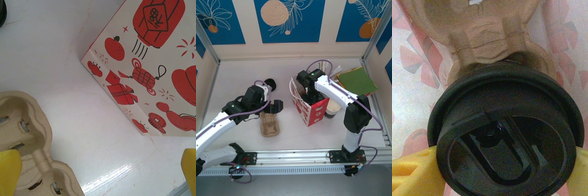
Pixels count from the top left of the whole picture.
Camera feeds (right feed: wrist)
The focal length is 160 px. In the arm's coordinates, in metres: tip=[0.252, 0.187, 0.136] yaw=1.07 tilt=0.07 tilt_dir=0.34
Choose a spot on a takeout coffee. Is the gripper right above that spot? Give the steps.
Takeout coffee: at (505, 134)
Where the gripper would land: (506, 155)
Offset right in the image ≈ -0.001 m
Offset up in the image ≈ 0.022 m
Image right, in the arm's axes = (cos(yaw), sin(yaw)) = (cos(1.07), sin(1.07)) = (0.480, 0.877)
Image up, in the arm's axes = (-sin(yaw), cos(yaw)) = (-0.877, 0.480)
Move = offset right × image right + offset up × image up = -0.001 × (0.480, 0.877) + 0.022 × (-0.877, 0.480) = (-0.020, 0.010) m
Goal = tip + move = (0.252, 0.187) + (-0.020, 0.010) = (0.232, 0.197) m
Distance to move = √((-0.020)² + 0.010²) = 0.022 m
Lined up (within 0.02 m)? 0.022 ≥ 0.02, so no
